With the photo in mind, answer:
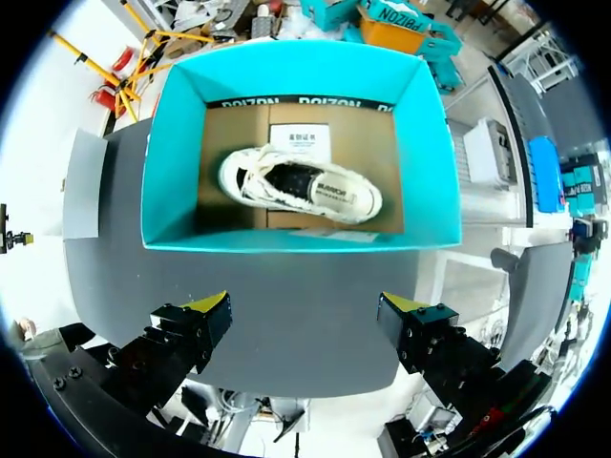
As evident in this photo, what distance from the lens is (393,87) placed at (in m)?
0.27

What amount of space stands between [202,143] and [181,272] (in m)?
0.26

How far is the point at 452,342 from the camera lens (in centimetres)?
5.5

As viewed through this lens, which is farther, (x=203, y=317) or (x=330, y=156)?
(x=330, y=156)

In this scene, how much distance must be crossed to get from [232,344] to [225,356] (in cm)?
4.3

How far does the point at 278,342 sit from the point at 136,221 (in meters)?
0.41

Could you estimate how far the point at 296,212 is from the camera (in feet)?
1.14

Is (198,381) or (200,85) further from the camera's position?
(198,381)

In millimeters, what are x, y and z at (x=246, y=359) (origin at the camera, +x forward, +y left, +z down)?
(352, 129, 284)

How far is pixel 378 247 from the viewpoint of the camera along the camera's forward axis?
197 mm

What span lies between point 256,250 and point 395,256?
0.27m

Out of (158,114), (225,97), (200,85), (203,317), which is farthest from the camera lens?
(225,97)

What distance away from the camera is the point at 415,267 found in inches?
13.96

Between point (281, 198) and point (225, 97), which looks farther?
point (225, 97)

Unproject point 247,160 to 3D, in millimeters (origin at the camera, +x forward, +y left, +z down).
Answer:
(270, 85, -95)

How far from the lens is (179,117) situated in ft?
0.81

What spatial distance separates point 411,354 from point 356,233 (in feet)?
0.76

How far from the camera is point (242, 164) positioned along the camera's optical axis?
0.28m

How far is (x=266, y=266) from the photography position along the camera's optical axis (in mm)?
349

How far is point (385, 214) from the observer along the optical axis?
0.35 m

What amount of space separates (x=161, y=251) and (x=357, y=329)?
1.426 ft

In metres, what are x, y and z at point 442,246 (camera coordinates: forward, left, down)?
(0.199, -0.159, 0.023)

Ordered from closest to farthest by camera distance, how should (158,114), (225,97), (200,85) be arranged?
1. (158,114)
2. (200,85)
3. (225,97)
